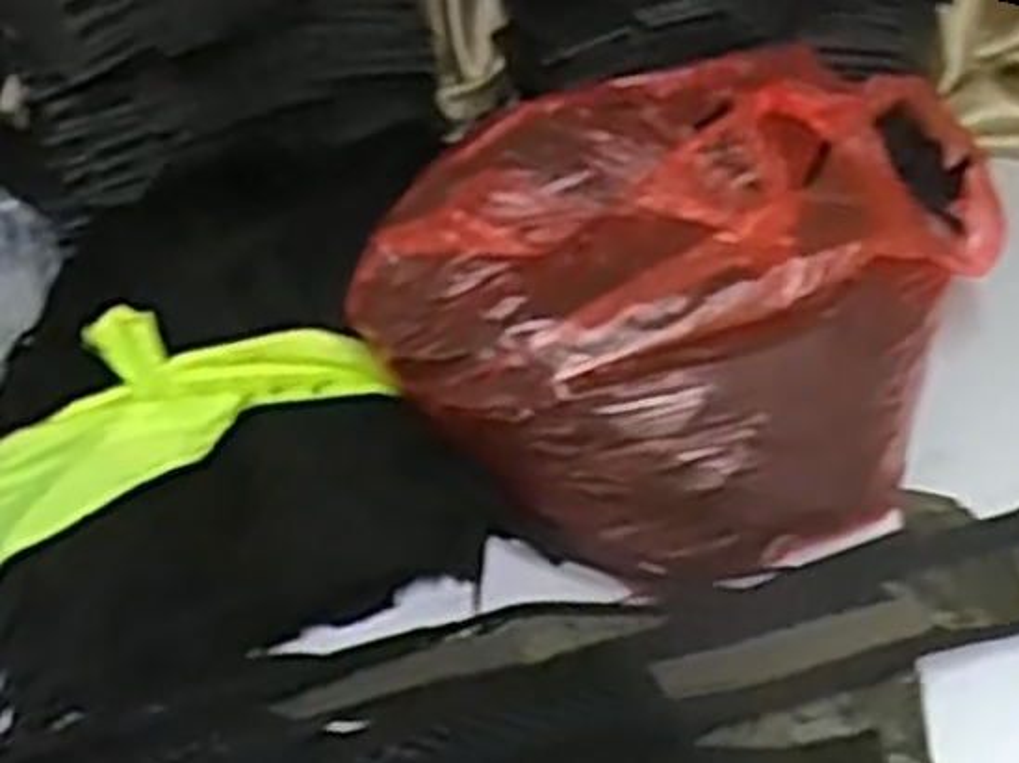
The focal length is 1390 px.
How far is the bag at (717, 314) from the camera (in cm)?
71.8
